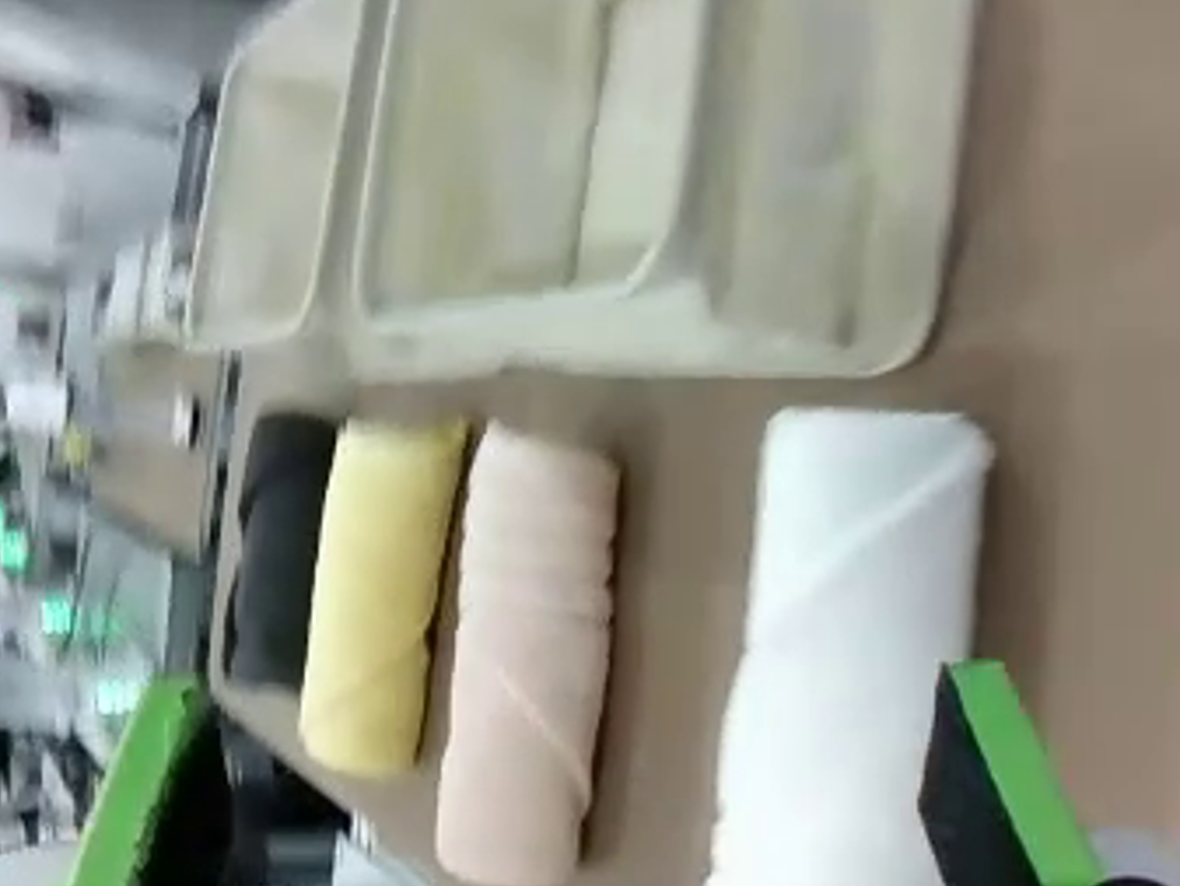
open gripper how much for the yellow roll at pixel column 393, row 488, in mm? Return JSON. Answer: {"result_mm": 75}
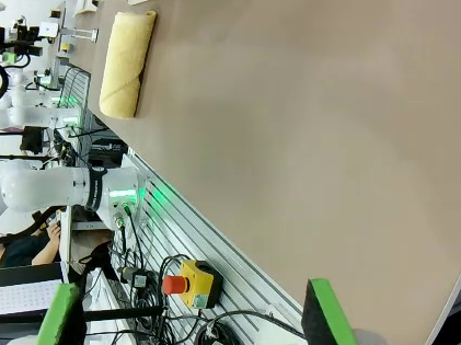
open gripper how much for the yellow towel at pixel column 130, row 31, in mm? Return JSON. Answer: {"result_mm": 74}
